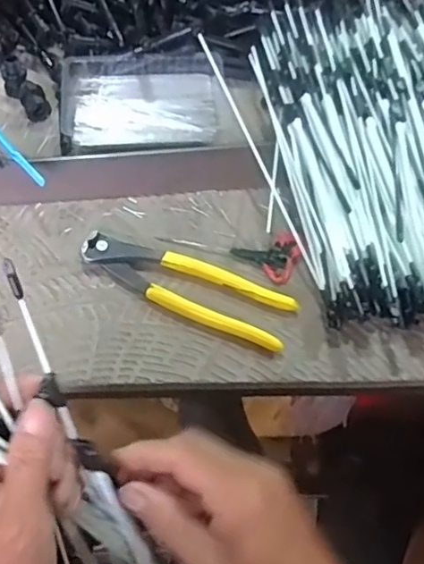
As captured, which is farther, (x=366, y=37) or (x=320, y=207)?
(x=366, y=37)

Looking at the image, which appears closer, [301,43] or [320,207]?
[320,207]

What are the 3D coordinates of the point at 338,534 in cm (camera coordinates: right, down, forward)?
(22.4, 46.6, 113.5)

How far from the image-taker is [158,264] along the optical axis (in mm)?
452

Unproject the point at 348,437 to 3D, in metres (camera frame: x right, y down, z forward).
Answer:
(0.249, 0.296, 1.170)

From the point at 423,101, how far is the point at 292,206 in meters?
0.132

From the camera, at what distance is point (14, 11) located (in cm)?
55.7

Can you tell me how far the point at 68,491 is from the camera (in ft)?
0.958

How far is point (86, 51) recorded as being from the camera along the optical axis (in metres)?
0.547

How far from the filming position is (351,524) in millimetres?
1133

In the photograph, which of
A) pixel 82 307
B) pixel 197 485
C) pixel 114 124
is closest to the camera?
pixel 197 485

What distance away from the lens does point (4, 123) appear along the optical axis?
0.514 m

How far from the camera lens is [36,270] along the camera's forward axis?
0.443 meters

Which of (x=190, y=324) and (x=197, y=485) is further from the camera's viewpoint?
(x=190, y=324)

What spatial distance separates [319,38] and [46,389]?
40.5cm

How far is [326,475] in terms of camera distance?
1.163 metres

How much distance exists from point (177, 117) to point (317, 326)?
226 millimetres

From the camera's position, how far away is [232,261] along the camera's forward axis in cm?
47.1

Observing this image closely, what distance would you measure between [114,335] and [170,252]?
0.079 m

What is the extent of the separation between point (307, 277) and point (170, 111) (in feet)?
0.654

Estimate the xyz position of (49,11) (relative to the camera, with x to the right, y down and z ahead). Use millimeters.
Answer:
(-161, -266, 553)

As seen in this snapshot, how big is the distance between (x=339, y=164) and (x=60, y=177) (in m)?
0.222

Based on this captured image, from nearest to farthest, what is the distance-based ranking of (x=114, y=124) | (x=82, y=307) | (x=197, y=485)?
(x=197, y=485), (x=82, y=307), (x=114, y=124)
